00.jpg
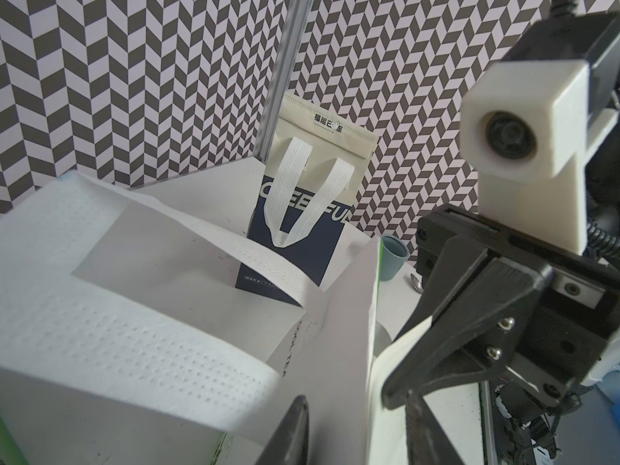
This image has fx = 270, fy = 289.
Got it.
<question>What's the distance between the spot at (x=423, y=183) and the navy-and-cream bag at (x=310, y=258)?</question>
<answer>Roughly 16.2 inches in a straight line.</answer>
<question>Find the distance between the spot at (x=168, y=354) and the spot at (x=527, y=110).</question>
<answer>The distance is about 5.2 inches.</answer>
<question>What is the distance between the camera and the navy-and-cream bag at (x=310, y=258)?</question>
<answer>Around 15.8 inches.</answer>
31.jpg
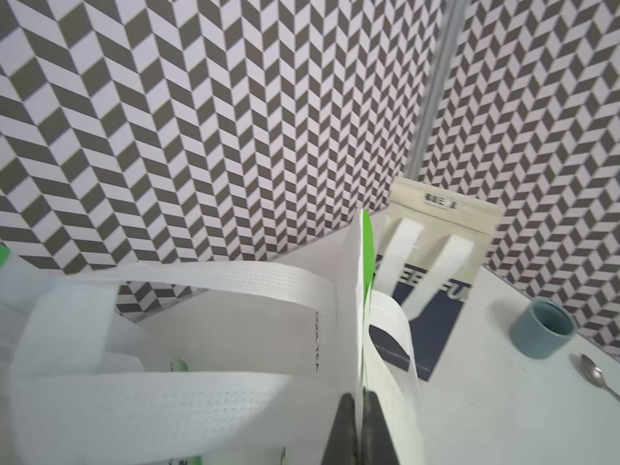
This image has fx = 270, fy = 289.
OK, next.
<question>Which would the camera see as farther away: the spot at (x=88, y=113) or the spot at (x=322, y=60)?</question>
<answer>Looks like the spot at (x=322, y=60).</answer>
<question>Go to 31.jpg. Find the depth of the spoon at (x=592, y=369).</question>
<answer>It's about 15.2 inches away.</answer>
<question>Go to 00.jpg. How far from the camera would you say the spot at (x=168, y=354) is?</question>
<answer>It's 3.5 inches away.</answer>
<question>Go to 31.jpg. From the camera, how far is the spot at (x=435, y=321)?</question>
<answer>About 12.6 inches from the camera.</answer>
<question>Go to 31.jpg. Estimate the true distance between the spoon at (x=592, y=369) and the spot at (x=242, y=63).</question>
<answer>I get 27.4 inches.</answer>
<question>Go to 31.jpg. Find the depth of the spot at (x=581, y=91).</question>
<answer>16.0 inches, roughly.</answer>
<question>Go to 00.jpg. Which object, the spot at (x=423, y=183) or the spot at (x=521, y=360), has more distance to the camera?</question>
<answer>The spot at (x=423, y=183) sits farther back.</answer>
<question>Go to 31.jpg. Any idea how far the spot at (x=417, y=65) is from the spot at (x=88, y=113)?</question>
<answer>Around 21.9 inches.</answer>
